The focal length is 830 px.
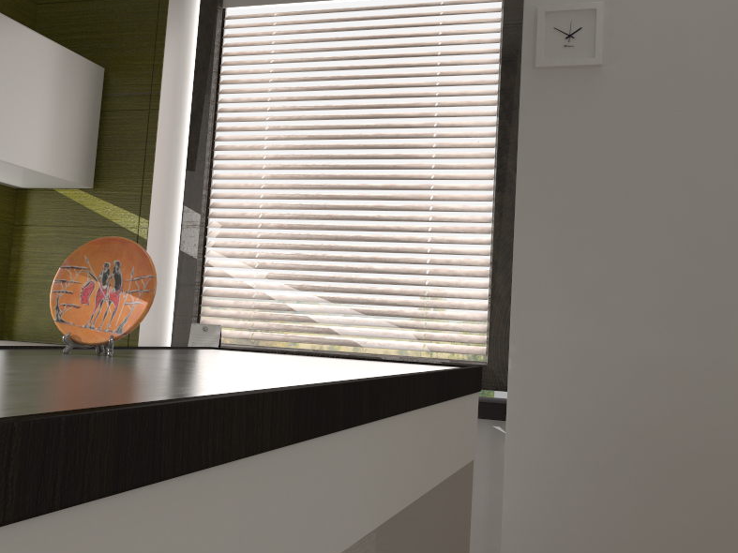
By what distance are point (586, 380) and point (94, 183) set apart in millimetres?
1782

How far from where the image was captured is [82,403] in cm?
58

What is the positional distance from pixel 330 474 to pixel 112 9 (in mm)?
2488

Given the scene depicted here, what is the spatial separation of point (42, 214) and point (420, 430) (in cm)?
211

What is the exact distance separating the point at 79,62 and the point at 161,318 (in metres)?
0.92

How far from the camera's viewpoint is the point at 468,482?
1.78 m

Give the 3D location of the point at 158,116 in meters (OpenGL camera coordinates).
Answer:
(-0.73, 0.55, -2.84)

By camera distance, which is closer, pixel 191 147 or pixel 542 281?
pixel 542 281

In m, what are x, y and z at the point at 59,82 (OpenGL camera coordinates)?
(-1.01, 0.63, -2.68)

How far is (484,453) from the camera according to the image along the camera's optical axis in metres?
2.42

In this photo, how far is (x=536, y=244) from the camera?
2.31 m

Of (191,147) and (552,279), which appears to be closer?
(552,279)

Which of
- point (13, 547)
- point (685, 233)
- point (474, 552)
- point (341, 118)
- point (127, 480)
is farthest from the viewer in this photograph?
point (341, 118)

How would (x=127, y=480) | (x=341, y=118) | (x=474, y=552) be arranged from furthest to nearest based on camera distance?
(x=341, y=118)
(x=474, y=552)
(x=127, y=480)

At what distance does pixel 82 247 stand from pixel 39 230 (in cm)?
174

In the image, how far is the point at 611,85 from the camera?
7.50 feet

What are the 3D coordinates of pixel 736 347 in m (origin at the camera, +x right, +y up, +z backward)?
(0.94, -0.18, -2.14)

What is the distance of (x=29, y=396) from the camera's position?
607mm

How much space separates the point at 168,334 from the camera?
2970 mm

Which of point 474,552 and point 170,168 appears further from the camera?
point 170,168

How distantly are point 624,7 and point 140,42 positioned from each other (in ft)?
5.34

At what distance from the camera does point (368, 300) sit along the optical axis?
9.08 feet

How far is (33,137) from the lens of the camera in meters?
2.57
